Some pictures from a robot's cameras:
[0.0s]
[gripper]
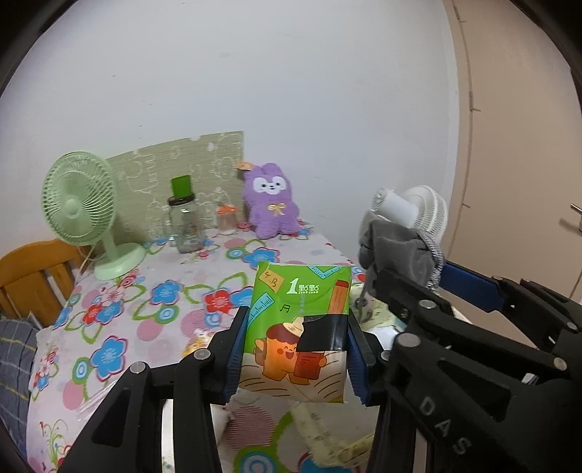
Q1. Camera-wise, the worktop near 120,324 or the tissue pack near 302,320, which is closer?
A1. In this photo, of the worktop near 120,324 and the tissue pack near 302,320, the one closer to the camera is the tissue pack.

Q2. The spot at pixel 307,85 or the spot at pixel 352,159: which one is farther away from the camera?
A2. Measured from the camera, the farther of the spot at pixel 307,85 and the spot at pixel 352,159 is the spot at pixel 352,159.

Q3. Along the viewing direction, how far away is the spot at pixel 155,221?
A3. Seen from the camera, the spot at pixel 155,221 lies at a depth of 58.1cm.

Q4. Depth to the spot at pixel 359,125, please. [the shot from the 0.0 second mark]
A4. The scene depth at the spot at pixel 359,125 is 67.2cm.

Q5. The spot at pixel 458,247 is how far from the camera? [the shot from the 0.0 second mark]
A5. The distance between the lens and the spot at pixel 458,247 is 98.1cm.

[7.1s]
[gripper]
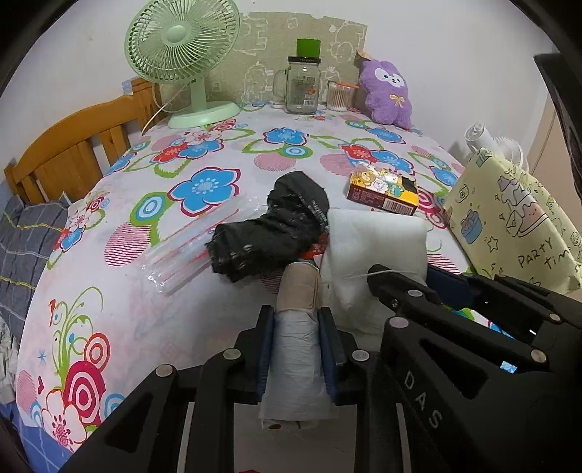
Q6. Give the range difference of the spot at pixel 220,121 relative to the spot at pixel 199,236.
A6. Measured from the camera, the spot at pixel 220,121 sits behind the spot at pixel 199,236 by 24.3cm.

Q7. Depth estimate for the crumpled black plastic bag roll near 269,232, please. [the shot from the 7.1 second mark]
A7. The distance between the lens and the crumpled black plastic bag roll near 269,232 is 14.1cm.

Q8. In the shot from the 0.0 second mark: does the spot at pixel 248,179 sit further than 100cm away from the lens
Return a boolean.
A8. false

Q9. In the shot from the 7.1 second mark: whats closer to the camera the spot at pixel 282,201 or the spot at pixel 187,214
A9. Of the spot at pixel 282,201 and the spot at pixel 187,214, nearest the camera position is the spot at pixel 282,201.

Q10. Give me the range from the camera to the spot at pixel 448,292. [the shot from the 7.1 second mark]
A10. The spot at pixel 448,292 is at a depth of 10.4cm.

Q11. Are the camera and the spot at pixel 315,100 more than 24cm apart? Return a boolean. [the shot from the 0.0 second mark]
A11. true

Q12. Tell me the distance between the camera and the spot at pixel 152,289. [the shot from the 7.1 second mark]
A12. The estimated depth of the spot at pixel 152,289 from the camera is 14.5cm.

